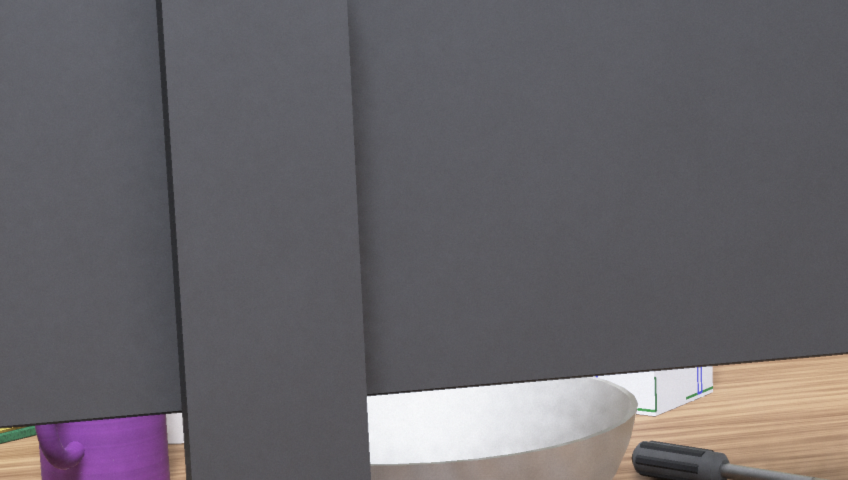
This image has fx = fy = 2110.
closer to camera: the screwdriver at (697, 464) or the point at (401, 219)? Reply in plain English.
That would be the point at (401, 219).
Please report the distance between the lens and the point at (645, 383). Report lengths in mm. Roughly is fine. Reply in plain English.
Its depth is about 1186 mm.
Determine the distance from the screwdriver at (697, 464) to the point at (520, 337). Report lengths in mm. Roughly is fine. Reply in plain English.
Straight line: 371 mm.
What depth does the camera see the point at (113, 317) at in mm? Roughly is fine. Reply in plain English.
657 mm, roughly.
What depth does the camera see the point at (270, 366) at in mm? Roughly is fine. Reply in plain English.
Estimated at 642 mm.
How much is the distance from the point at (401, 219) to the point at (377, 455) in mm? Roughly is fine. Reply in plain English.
approx 362 mm
